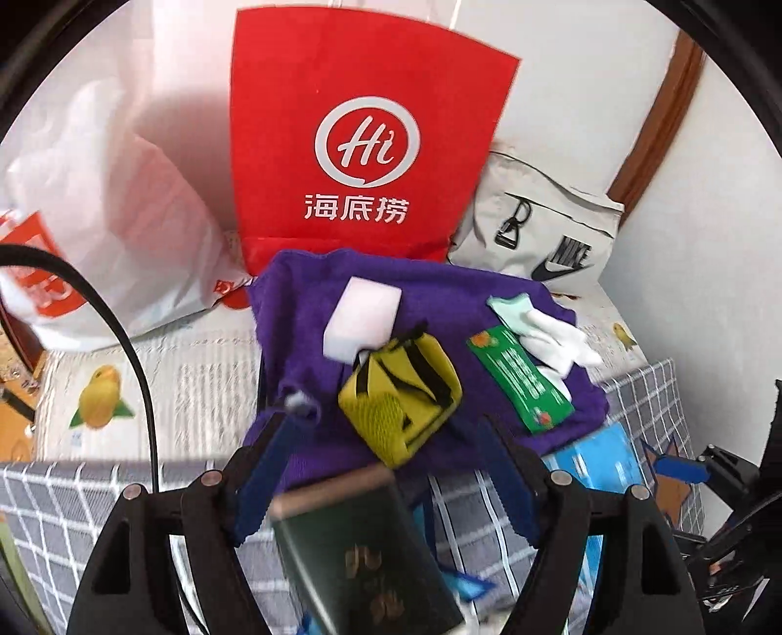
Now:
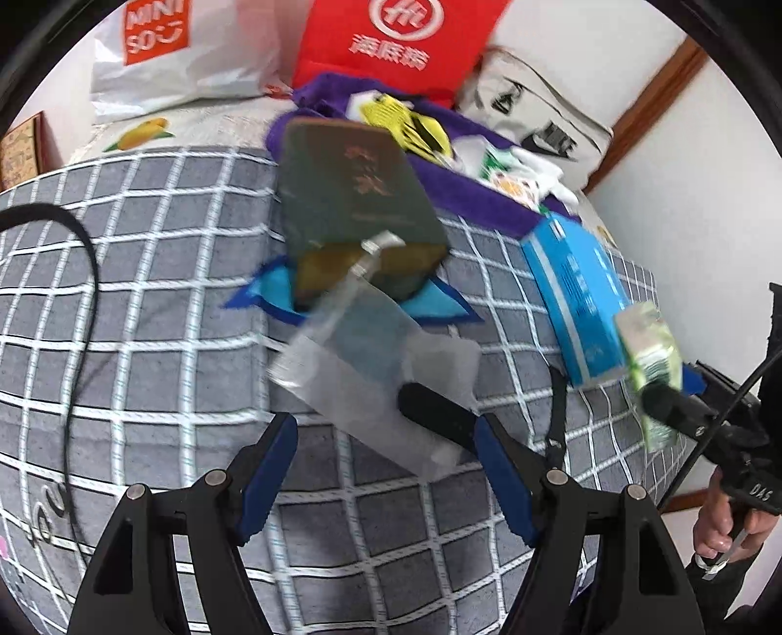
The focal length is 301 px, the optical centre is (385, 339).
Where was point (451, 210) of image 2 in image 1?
[467, 466]
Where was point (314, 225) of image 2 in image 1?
out of view
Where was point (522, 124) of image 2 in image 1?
[532, 254]
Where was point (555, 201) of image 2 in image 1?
[578, 369]
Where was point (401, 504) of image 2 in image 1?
out of view
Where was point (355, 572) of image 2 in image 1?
out of view
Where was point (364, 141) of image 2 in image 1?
[362, 529]
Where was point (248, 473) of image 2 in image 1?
on the gripper
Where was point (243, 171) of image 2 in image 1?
hidden
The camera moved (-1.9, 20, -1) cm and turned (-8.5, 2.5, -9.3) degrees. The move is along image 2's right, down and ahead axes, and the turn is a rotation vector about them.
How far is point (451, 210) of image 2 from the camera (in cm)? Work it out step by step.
Match in image 1: (467, 466)
Lens distortion: too large to triangulate
Depth ≈ 25.1 cm
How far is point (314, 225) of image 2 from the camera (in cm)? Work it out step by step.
Match in image 1: out of view, so can't triangulate
Depth ≈ 12.1 cm
